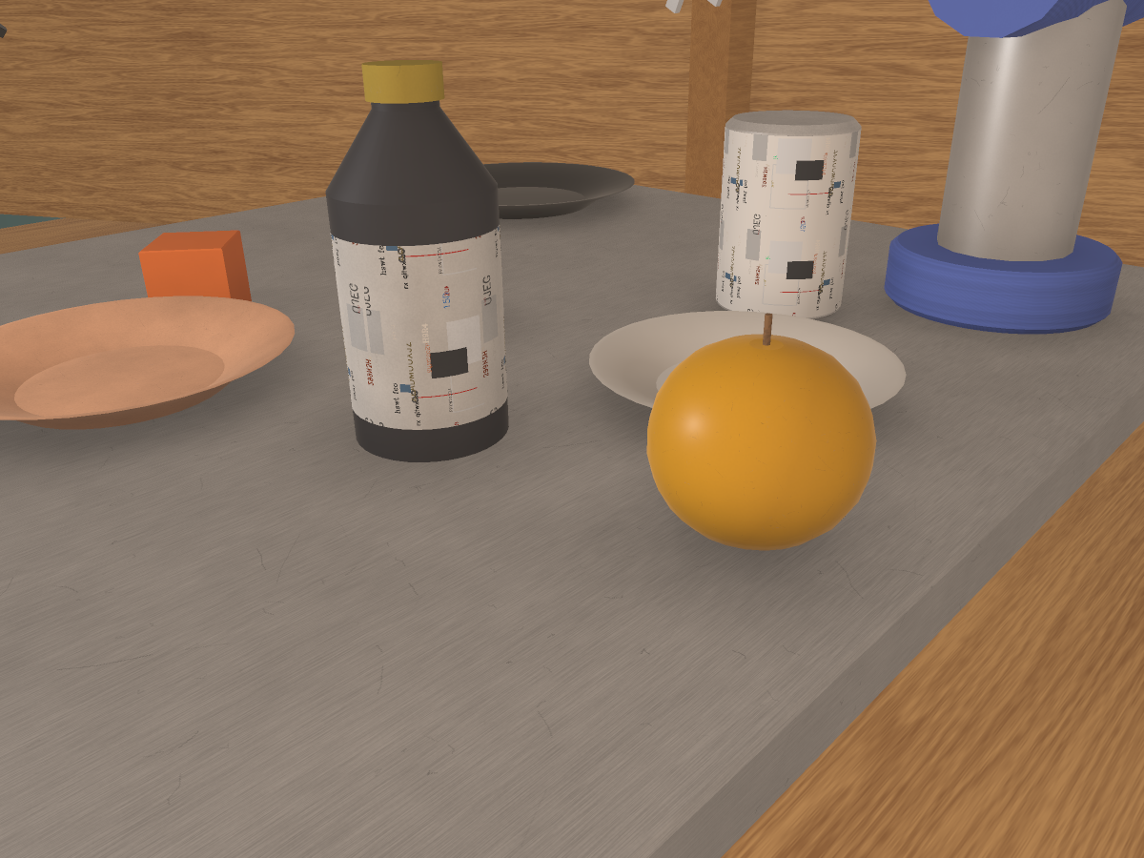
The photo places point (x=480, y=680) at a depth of 26 cm.
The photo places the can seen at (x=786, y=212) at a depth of 50 cm.
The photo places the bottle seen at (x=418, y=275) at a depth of 35 cm.
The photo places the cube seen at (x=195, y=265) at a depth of 53 cm.
